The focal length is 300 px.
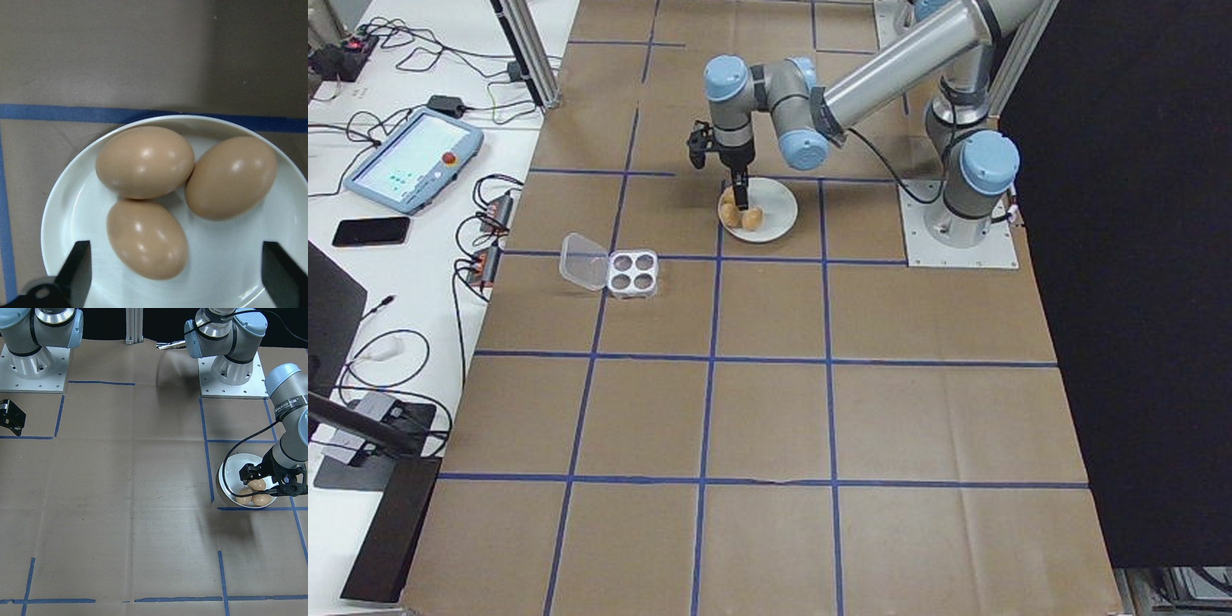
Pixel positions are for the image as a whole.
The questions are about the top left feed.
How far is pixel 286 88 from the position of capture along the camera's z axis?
18.3cm

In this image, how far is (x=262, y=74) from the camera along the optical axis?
18.1 cm

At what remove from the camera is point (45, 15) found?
172 mm

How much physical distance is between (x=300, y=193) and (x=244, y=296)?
3.58 inches

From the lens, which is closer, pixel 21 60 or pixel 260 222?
pixel 21 60

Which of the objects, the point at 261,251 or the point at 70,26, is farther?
the point at 261,251

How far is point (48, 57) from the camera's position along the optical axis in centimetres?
17.9

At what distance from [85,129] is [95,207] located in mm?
54

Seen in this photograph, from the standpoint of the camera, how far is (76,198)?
19.8 centimetres

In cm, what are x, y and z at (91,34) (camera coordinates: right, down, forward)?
(-3.7, -7.0, 17.5)

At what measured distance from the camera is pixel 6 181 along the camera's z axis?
0.668 ft

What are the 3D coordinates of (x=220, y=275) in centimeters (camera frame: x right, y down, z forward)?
(4.8, 8.8, 21.7)

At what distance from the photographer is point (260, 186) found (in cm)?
16.3

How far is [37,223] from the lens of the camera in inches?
8.39

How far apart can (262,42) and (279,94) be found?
0.108ft

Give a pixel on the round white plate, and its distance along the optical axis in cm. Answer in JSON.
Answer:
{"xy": [230, 256], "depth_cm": 21.3}
